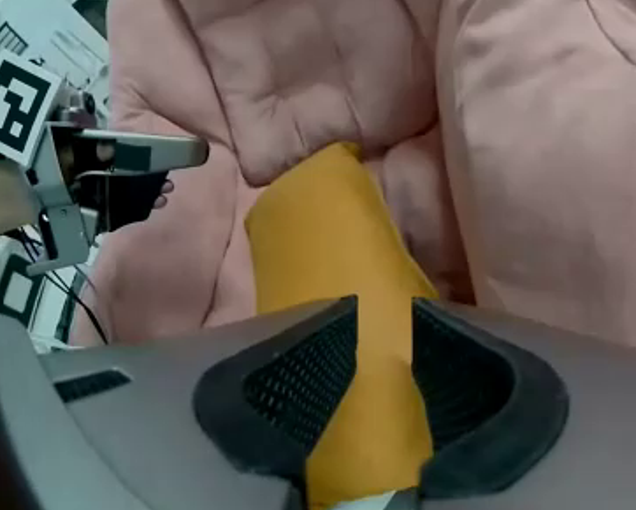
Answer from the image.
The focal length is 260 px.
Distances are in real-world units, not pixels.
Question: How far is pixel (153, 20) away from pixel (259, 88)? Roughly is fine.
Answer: roughly 0.23 m

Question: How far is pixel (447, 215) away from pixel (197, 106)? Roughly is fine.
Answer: roughly 0.42 m

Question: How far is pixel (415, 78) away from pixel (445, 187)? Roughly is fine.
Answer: roughly 0.14 m

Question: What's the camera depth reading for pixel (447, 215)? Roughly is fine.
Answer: roughly 0.24 m

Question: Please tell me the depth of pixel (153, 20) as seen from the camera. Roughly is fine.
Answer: roughly 0.31 m

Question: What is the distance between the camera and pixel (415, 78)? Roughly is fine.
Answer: roughly 0.25 m

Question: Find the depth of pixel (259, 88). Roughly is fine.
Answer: roughly 0.37 m

